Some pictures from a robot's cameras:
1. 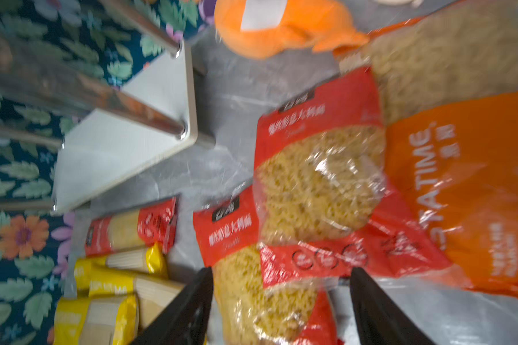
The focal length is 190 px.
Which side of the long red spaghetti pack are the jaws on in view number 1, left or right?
Left.
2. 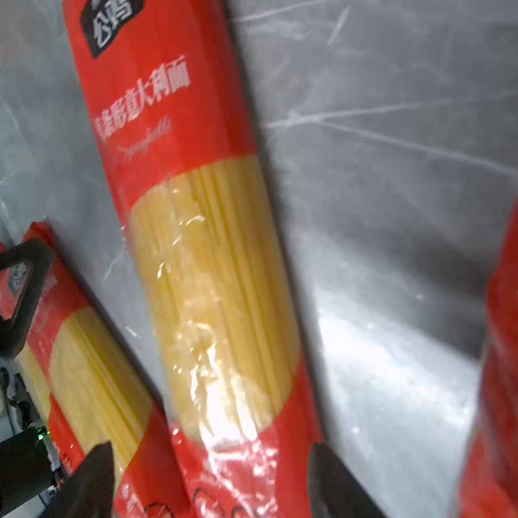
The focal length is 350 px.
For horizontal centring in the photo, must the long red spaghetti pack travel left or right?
Right.
